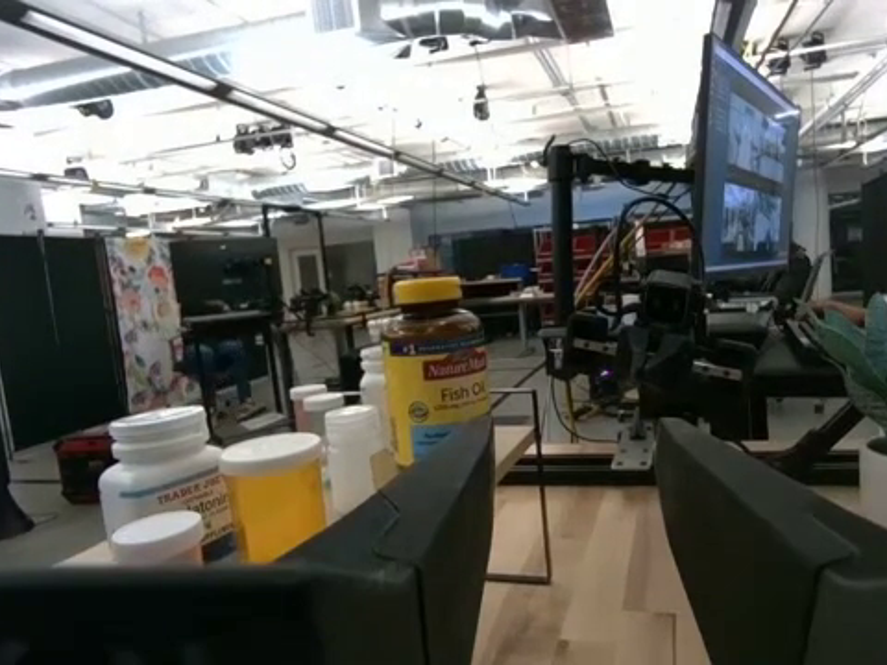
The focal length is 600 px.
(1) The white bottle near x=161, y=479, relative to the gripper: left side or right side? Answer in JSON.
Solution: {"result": "left"}
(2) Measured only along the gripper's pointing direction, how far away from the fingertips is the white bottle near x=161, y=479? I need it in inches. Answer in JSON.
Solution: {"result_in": 5.1}
